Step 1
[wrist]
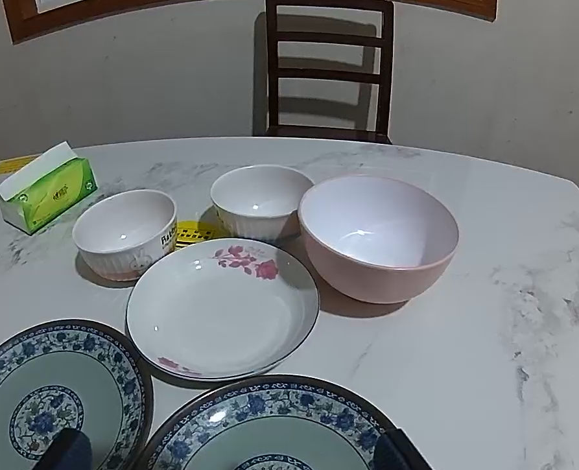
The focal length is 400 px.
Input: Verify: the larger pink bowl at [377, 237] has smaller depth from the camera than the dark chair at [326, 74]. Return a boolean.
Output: True
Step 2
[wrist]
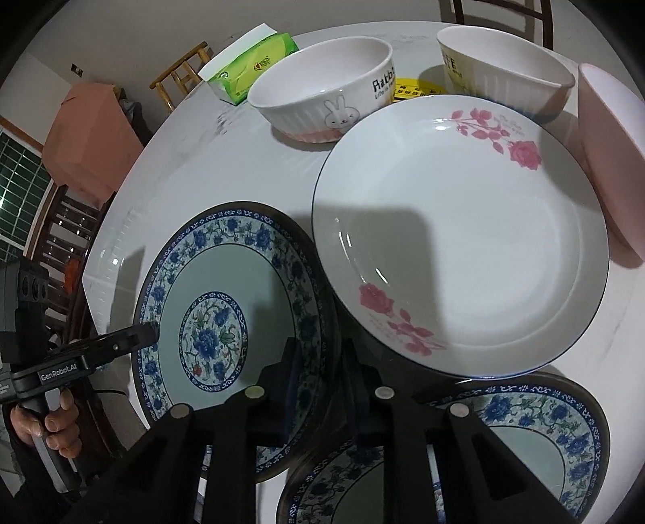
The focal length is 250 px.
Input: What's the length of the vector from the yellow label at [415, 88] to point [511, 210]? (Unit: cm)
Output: 15.1 cm.
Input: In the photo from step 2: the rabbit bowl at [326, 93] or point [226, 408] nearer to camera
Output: Point [226, 408].
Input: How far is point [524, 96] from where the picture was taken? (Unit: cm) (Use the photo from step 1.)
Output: 116.1 cm.
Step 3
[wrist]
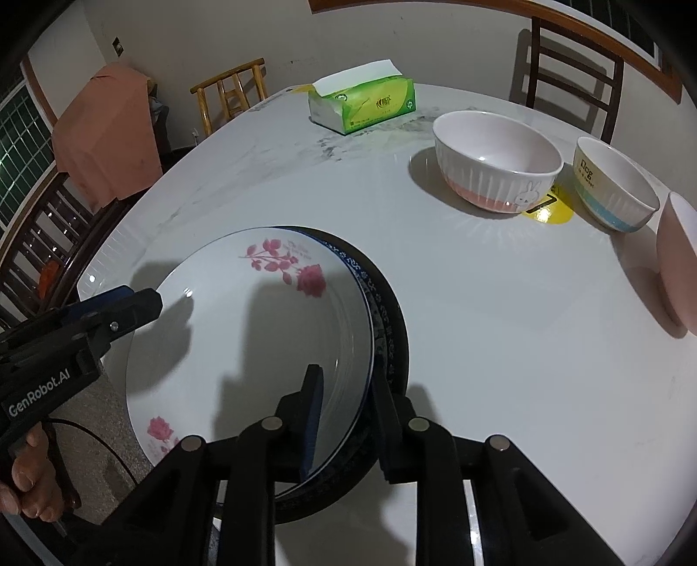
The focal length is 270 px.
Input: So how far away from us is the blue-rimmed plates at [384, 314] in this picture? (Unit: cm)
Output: 14.2 cm.
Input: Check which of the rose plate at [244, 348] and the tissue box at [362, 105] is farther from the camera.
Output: The tissue box.
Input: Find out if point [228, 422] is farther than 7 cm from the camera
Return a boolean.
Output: True
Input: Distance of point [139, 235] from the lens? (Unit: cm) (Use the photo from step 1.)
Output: 44.5 cm.
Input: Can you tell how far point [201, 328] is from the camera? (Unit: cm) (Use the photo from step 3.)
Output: 17.8 cm.
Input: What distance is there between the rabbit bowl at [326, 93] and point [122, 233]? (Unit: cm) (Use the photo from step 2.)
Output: 38.9 cm.
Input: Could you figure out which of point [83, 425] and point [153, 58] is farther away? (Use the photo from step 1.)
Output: Point [153, 58].
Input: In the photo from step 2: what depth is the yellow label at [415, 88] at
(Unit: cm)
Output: 16.9 cm.
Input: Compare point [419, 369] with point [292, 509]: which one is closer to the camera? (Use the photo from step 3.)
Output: Point [292, 509].
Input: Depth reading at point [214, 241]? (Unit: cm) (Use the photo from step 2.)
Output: 17.8 cm.
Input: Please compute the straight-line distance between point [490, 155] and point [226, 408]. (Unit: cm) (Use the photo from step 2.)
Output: 19.6 cm.
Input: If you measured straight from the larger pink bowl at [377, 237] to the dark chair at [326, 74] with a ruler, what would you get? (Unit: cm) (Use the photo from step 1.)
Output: 77.7 cm.
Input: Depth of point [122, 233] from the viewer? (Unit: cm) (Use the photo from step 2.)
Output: 31.4 cm.
